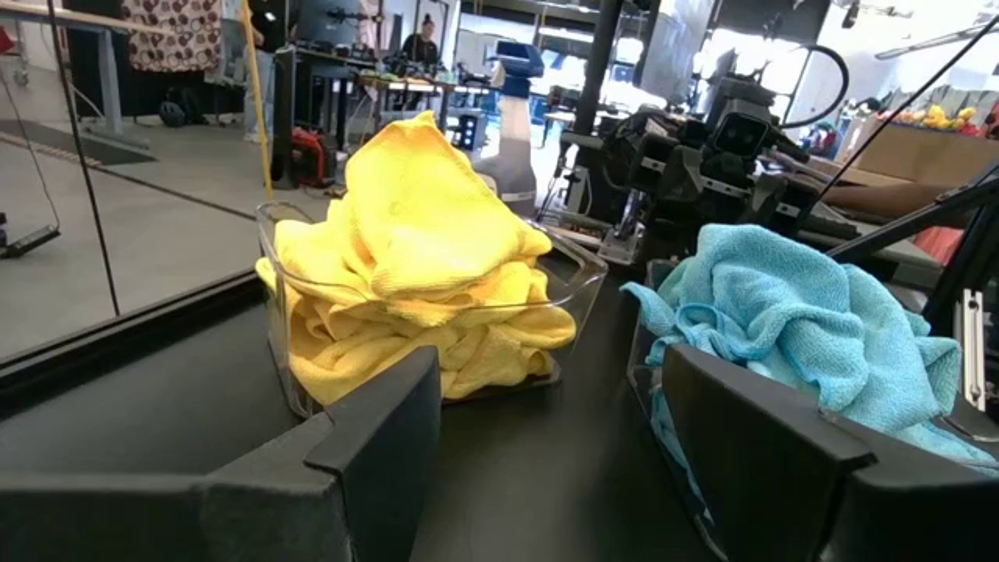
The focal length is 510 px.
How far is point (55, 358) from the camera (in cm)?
32.9
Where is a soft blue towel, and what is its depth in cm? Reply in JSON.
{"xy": [782, 311], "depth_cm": 28.5}
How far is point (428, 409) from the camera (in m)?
0.10
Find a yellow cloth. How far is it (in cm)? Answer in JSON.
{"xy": [414, 275], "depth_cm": 29.5}
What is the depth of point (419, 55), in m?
4.26
